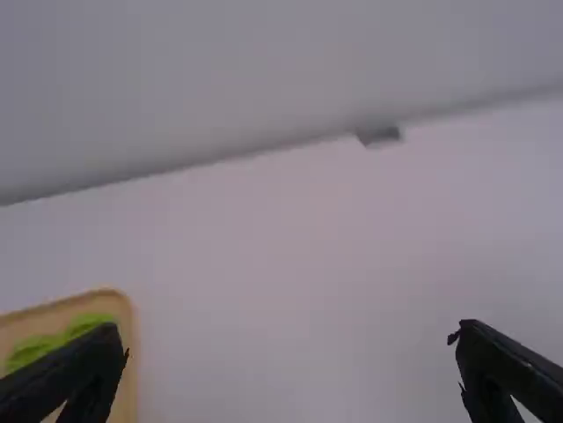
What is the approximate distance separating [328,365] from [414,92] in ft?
1.340

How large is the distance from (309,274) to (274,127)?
0.760ft

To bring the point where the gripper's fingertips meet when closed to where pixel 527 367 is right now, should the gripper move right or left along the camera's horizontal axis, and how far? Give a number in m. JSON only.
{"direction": "right", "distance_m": 0.047}

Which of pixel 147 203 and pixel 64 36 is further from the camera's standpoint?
pixel 147 203

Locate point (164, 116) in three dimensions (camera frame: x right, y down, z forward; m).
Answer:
(-0.159, -0.126, 0.439)

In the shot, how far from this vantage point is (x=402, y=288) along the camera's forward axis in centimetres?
36.1

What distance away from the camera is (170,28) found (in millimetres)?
362

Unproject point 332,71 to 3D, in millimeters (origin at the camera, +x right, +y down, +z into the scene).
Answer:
(58, -189, 454)

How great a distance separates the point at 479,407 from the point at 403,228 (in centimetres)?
33.5

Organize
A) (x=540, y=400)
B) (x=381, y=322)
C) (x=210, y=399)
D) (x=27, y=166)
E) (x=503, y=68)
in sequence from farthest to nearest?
(x=503, y=68), (x=27, y=166), (x=381, y=322), (x=210, y=399), (x=540, y=400)

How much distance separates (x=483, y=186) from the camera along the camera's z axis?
0.440 m

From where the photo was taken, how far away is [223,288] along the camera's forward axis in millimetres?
369

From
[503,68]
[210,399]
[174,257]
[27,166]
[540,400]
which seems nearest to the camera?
[540,400]

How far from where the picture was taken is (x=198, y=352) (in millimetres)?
329

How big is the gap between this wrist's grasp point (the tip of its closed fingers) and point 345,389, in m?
0.248

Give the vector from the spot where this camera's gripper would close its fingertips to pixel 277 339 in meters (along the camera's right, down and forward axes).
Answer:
(-0.012, 0.087, 0.239)

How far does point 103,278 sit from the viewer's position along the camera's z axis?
1.248 feet

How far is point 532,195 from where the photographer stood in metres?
0.429

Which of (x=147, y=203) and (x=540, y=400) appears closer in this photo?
(x=540, y=400)

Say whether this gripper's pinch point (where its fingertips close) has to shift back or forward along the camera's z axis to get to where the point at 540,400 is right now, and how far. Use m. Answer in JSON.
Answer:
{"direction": "back", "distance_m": 0.030}

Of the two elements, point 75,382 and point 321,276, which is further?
point 321,276

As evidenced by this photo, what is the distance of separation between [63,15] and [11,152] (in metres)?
0.193

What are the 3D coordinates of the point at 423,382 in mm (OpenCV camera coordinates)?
(121, 150, 306)

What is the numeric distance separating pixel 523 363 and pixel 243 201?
38.9 centimetres

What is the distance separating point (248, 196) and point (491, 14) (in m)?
0.399

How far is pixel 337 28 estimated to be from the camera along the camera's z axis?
1.348ft

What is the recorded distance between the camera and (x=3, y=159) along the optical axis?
1.392 feet
